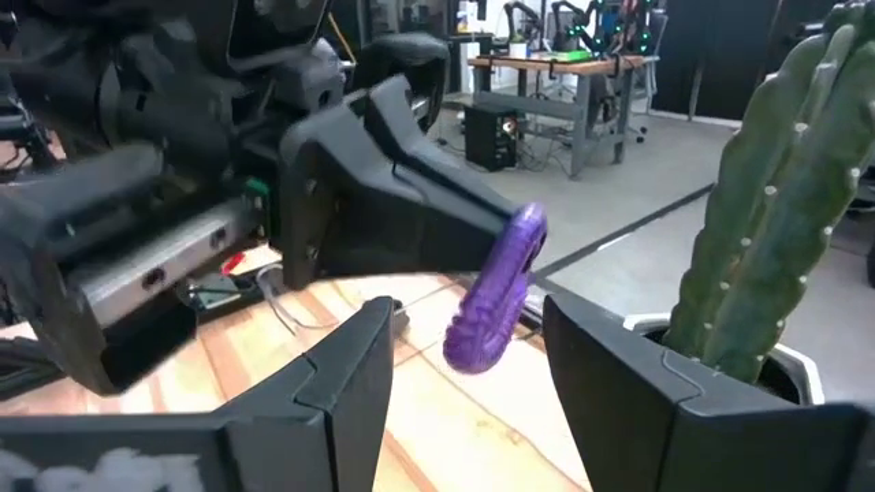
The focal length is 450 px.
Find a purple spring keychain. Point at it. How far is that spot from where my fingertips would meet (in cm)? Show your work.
Where the fingertips would meet: pixel (479, 318), depth ≈ 10.9 cm
Purple spring keychain: pixel (490, 309), depth ≈ 12.1 cm
Ahead = object depth - fingertip depth = 12.1 - 10.9 = 1.2 cm
Right of the fingertips ≈ 0.4 cm
Down from the fingertips ≈ 0.0 cm
Distance = √(ahead² + right² + down²) = √(1.2² + 0.4² + 0.0²) = 1.3 cm
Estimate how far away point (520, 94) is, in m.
4.053
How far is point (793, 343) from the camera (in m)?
1.806
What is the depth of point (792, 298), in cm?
25.6
